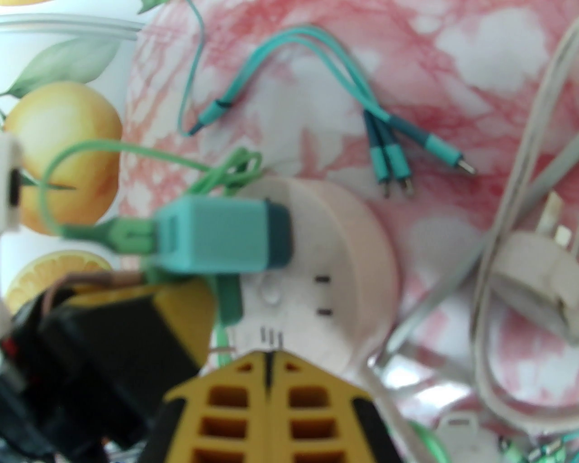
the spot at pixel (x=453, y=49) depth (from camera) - 3.4 inches
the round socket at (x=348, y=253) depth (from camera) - 3.8 inches
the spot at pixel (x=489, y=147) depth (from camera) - 3.3 inches
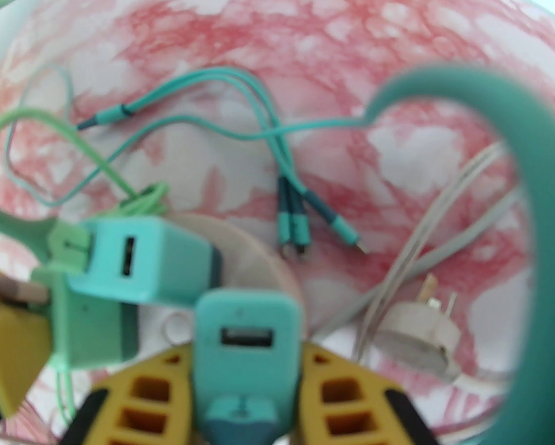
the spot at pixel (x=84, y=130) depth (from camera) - 7.7 inches
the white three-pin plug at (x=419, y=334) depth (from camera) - 4.0 inches
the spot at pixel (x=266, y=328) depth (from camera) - 2.9 inches
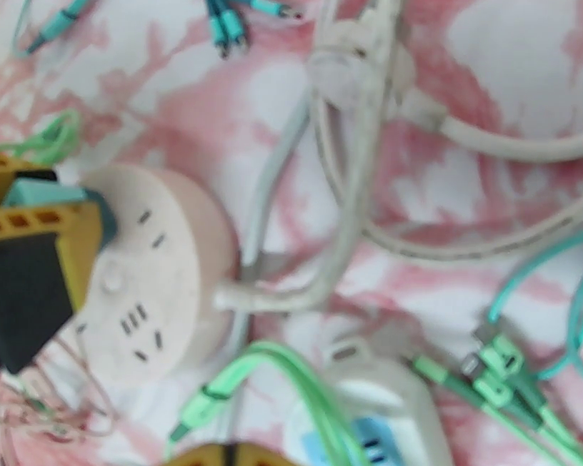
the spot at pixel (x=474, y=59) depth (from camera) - 6.1 inches
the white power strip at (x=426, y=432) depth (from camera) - 5.5 inches
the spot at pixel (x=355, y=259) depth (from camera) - 7.0 inches
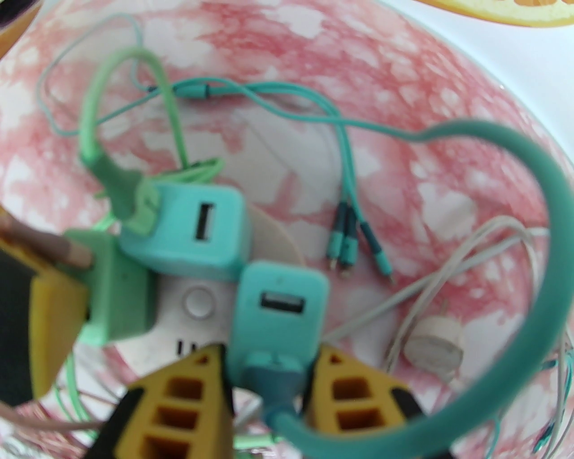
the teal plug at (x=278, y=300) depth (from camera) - 3.2 inches
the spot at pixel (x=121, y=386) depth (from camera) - 5.5 inches
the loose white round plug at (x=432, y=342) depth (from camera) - 4.8 inches
